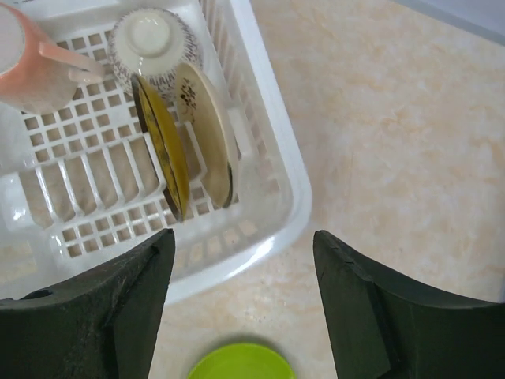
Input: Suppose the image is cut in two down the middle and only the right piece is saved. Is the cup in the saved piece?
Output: No.
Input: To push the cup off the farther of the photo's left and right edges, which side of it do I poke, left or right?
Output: Left.
